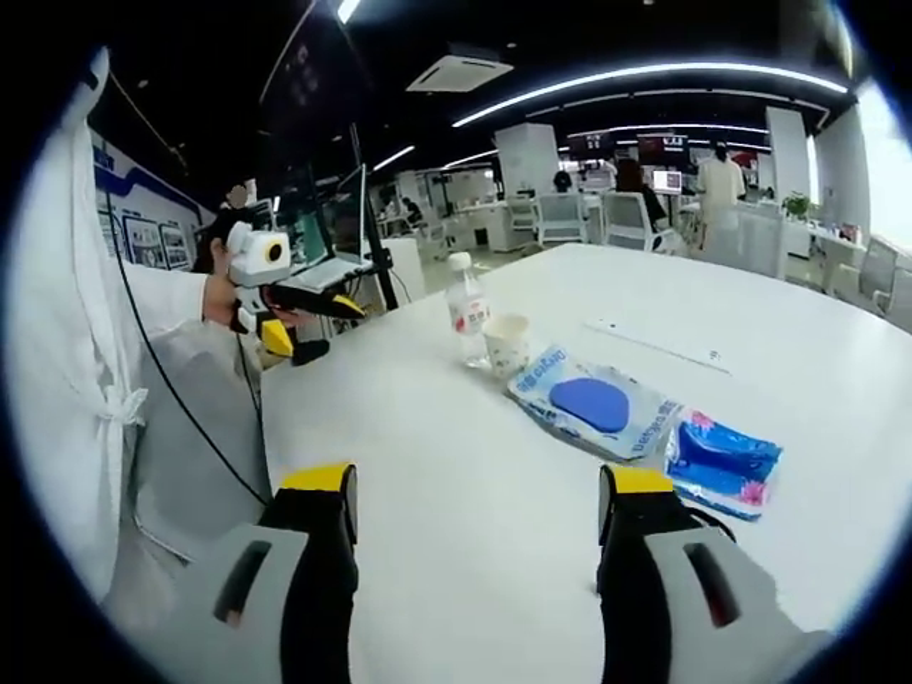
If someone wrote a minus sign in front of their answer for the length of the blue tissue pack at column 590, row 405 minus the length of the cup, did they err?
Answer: Yes.
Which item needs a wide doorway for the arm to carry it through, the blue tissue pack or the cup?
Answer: The blue tissue pack.
